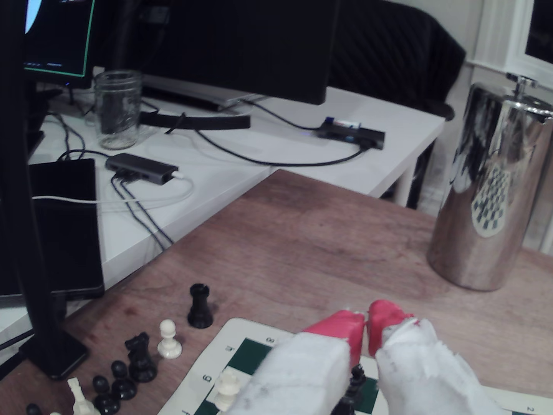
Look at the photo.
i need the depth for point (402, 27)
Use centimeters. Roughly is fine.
Approx. 141 cm
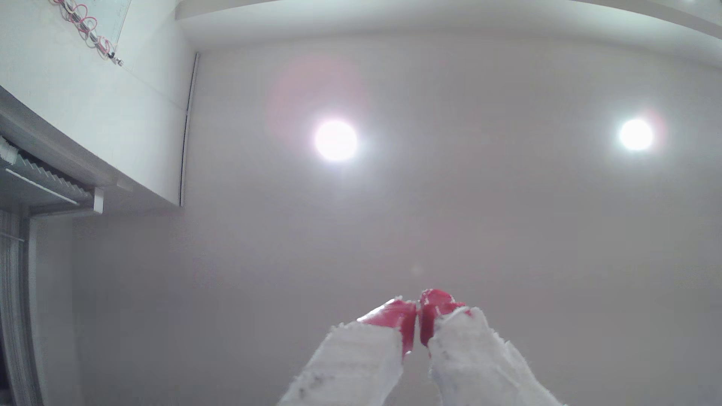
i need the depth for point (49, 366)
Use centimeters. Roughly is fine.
Approx. 134 cm
